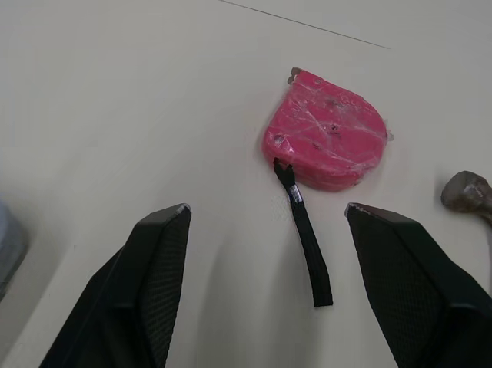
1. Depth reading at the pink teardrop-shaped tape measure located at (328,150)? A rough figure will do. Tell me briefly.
I'd estimate 15 cm.
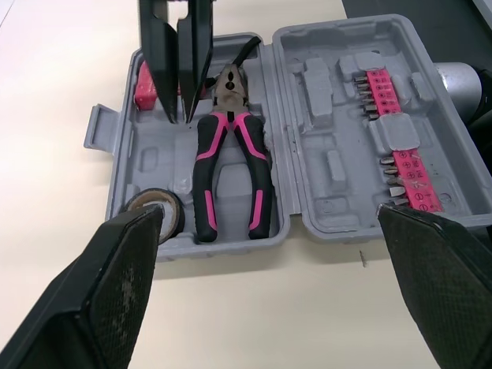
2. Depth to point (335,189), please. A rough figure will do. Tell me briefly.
Roughly 22 cm.
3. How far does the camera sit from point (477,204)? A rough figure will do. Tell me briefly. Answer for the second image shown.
Depth: 19 cm.
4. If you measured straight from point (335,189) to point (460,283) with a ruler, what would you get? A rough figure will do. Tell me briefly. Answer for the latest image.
roughly 15 cm
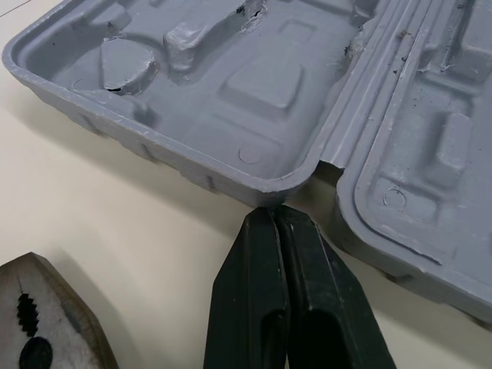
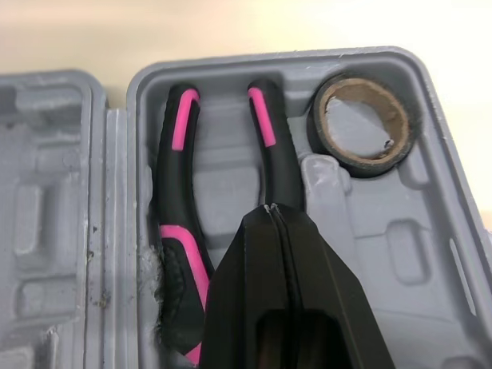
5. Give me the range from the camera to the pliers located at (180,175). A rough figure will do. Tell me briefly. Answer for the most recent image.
About 11 cm from the camera.
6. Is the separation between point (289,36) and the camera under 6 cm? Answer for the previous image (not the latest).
No.
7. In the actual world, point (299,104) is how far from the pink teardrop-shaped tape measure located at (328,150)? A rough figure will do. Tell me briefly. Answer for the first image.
About 3 cm, straight-line.
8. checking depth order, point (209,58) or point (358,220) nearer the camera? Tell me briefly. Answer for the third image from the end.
Point (209,58) is nearer.
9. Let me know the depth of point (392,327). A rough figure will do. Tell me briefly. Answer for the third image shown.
I'd estimate 9 cm.
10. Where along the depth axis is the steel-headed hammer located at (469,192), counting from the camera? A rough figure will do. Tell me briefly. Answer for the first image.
The depth is 15 cm.
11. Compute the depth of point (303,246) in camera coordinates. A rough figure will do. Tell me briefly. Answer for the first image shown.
Estimated at 14 cm.
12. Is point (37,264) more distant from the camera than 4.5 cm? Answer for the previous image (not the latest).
Yes.
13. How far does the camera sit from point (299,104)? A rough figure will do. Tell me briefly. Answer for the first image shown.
The depth is 16 cm.
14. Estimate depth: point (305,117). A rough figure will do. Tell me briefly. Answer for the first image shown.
Depth: 15 cm.
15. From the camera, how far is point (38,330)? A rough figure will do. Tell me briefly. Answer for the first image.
About 11 cm.
